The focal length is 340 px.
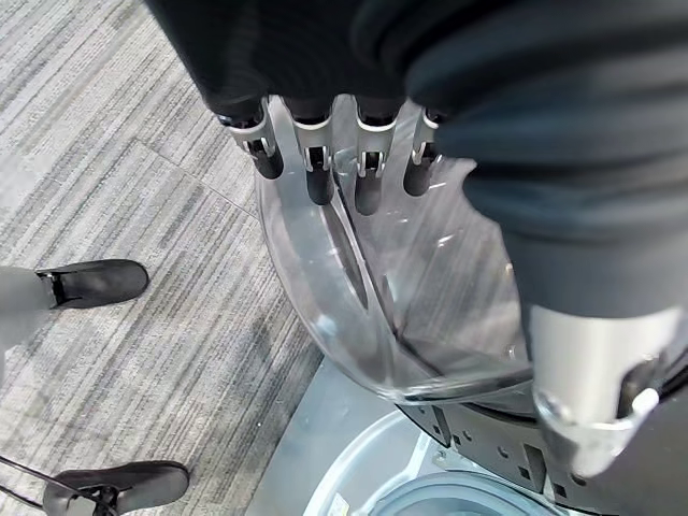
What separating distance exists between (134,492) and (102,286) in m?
0.303

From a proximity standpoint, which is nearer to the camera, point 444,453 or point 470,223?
point 470,223

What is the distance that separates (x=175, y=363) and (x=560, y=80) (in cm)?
63.7

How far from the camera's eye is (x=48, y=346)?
0.496 metres

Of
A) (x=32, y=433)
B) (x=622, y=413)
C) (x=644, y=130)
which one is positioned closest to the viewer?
(x=644, y=130)

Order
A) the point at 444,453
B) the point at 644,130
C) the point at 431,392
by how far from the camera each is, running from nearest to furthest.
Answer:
the point at 644,130 → the point at 431,392 → the point at 444,453

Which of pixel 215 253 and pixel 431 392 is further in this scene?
pixel 215 253

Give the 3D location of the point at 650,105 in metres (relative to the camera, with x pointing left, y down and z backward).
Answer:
(-0.039, -0.022, -0.043)

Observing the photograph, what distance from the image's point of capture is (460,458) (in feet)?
1.126

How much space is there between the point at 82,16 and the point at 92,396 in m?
0.605

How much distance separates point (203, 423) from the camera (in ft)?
1.911

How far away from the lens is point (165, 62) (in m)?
0.581

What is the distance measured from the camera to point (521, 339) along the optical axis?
0.226 meters

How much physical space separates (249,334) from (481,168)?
612mm

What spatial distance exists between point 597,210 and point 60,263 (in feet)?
2.164

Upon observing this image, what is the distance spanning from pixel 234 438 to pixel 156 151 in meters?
0.517

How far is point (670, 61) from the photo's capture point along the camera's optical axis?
42mm

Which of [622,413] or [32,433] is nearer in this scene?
[622,413]

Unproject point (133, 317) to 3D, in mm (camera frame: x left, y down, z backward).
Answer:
(350, 64, -544)

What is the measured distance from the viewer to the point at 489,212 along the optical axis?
6.4cm

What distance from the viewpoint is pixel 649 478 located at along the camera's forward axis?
199mm

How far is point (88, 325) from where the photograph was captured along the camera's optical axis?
518 millimetres

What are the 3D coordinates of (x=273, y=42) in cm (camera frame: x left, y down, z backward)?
(1.5, -4.4, -6.3)
